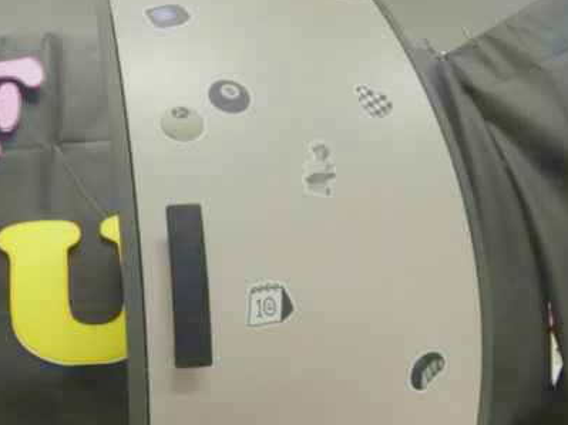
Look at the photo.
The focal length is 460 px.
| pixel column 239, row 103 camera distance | 44.1 cm. |
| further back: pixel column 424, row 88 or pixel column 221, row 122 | Pixel column 424, row 88. |
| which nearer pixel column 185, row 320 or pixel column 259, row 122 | Pixel column 185, row 320. |
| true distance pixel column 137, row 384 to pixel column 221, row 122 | 27.7 cm. |
